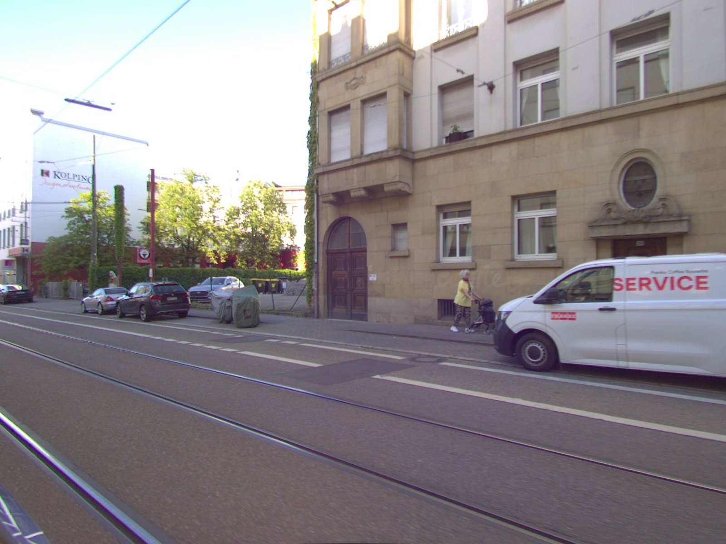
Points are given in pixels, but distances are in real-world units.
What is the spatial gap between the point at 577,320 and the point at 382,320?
830 centimetres

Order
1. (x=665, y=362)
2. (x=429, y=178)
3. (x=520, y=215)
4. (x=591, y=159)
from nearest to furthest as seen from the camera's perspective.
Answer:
(x=665, y=362)
(x=591, y=159)
(x=520, y=215)
(x=429, y=178)

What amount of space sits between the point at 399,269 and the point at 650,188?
7136 mm

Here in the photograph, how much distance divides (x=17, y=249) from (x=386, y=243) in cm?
4809

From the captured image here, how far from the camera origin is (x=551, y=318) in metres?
7.75

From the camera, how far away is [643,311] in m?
6.89

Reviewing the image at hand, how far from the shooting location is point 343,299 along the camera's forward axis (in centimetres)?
1687

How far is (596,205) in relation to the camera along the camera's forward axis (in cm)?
1096

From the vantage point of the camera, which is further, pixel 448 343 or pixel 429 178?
pixel 429 178

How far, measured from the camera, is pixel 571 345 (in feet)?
24.8

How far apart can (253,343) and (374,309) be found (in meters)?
5.19

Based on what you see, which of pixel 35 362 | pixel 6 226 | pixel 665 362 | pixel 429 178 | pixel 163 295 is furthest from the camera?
pixel 6 226

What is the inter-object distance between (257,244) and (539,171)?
44697 millimetres

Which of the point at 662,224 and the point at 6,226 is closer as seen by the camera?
the point at 662,224

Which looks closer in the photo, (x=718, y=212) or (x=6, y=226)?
(x=718, y=212)

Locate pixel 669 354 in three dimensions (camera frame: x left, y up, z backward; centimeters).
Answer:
(-449, -118, -671)

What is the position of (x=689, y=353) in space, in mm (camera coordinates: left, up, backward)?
(-4664, -1127, -6534)

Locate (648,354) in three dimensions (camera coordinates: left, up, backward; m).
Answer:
(-4.28, -1.20, -6.86)

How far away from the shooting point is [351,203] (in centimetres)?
1612

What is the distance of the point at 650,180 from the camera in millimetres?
10582

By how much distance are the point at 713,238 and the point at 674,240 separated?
688 mm

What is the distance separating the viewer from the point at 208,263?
57.9m

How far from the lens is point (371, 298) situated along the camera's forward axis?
15.5 metres
